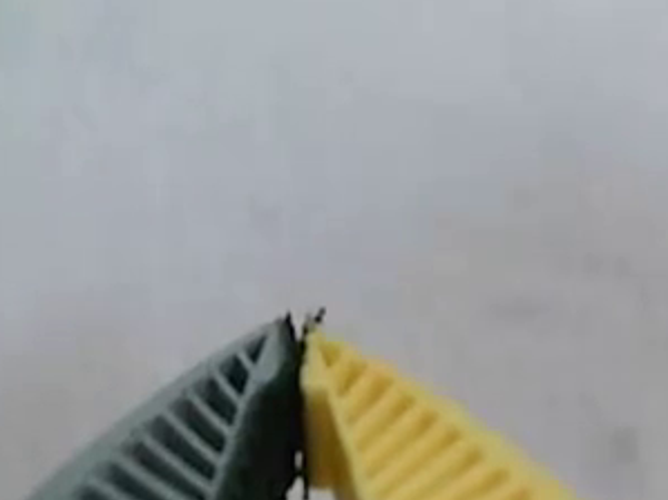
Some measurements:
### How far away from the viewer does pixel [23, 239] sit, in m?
0.239 metres.

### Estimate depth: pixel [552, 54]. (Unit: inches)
10.1 inches.

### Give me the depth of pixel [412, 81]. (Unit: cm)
25.6 centimetres.

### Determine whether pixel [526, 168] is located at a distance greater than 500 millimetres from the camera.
No.

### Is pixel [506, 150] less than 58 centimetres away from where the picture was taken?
Yes.

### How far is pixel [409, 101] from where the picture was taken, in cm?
25.2 centimetres.

